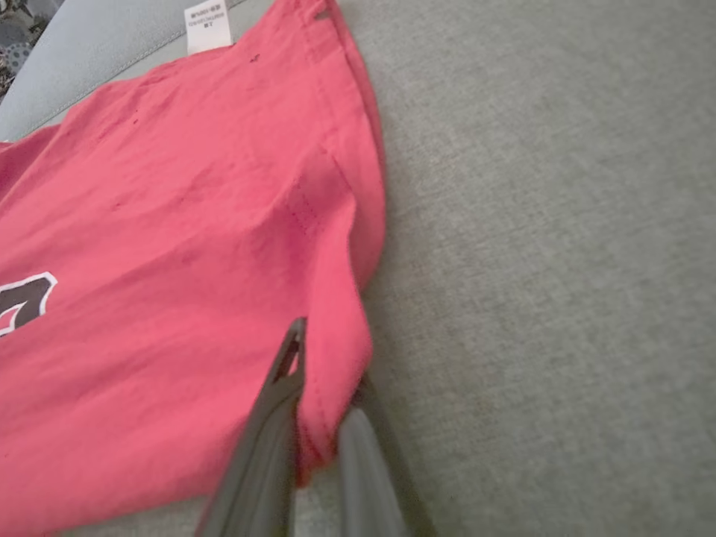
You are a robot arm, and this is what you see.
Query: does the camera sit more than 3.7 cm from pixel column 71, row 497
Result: Yep.
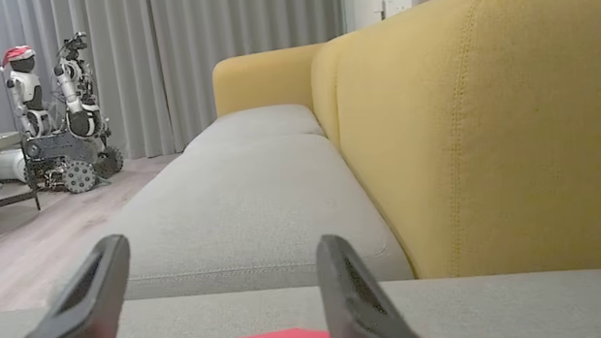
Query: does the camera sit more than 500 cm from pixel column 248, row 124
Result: Nope.
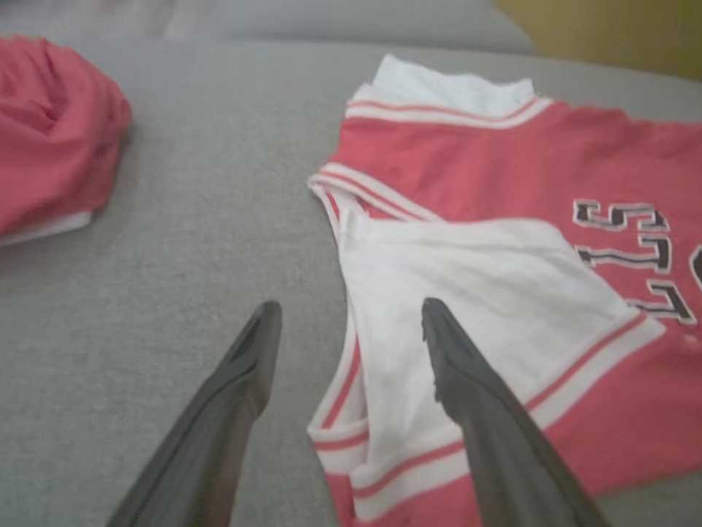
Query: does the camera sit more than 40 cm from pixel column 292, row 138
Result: Nope.
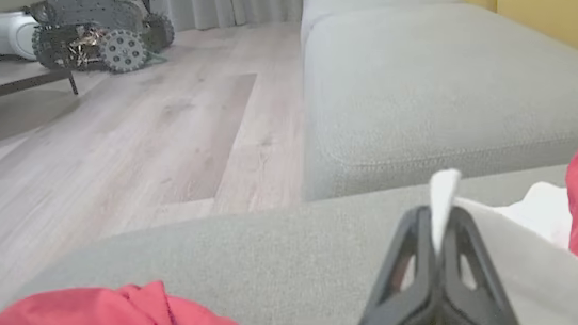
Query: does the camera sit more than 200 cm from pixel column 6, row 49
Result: Yep.
